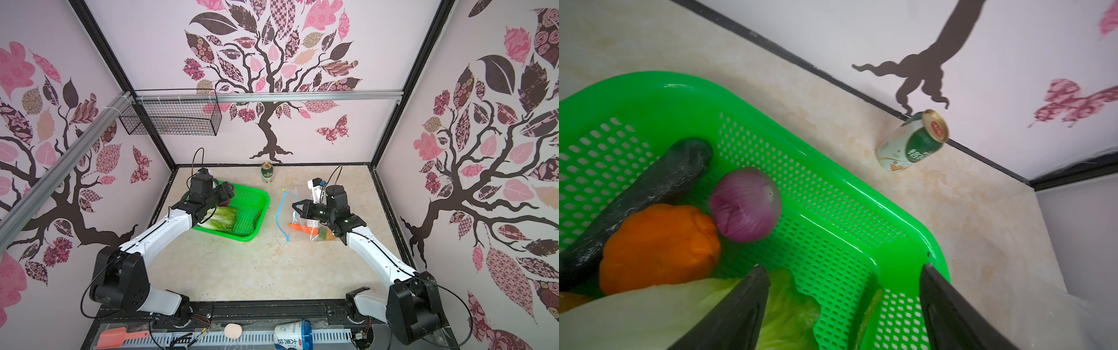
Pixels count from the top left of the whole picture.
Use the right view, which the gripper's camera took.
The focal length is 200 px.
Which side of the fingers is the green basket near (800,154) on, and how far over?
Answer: 1.6 inches left.
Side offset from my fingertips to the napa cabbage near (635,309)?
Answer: 4.9 inches left.
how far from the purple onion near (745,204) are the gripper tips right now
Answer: Approx. 5.2 inches.
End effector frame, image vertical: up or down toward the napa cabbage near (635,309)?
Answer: Down.
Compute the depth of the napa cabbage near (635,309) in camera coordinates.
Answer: Approx. 4.6 inches.
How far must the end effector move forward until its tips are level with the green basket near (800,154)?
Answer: Approx. 5.1 inches.
